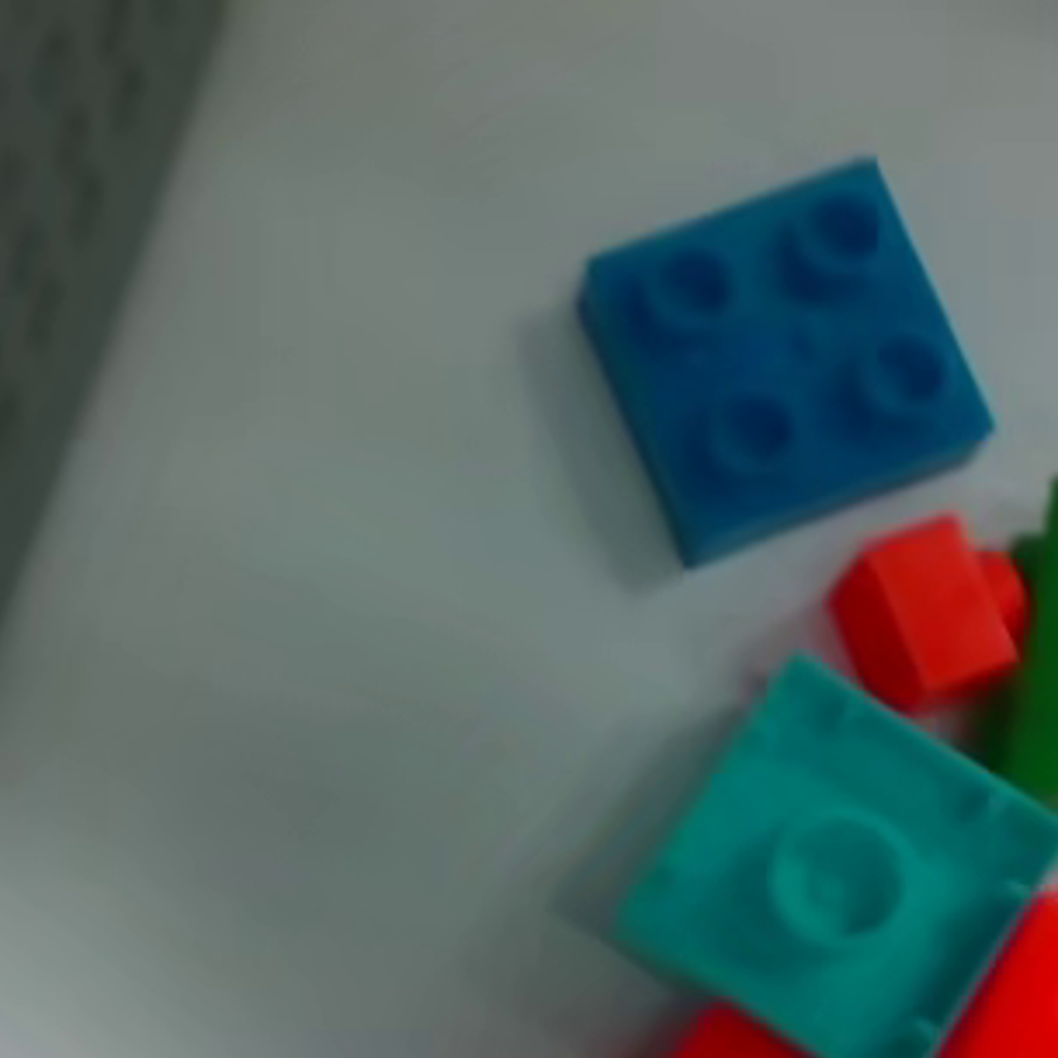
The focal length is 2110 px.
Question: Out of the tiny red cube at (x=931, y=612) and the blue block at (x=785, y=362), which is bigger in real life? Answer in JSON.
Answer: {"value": "blue block"}

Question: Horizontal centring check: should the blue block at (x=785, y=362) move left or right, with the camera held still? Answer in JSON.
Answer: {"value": "left"}

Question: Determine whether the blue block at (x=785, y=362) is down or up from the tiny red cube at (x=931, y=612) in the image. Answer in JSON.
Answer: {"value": "up"}

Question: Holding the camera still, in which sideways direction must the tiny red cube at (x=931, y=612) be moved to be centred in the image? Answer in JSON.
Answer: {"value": "left"}

